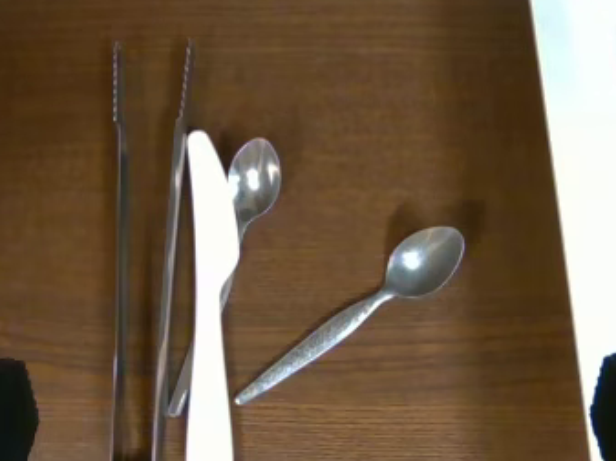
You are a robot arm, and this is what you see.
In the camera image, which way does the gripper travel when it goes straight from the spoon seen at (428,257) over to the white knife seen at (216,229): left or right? left
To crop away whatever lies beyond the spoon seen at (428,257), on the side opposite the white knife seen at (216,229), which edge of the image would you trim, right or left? right
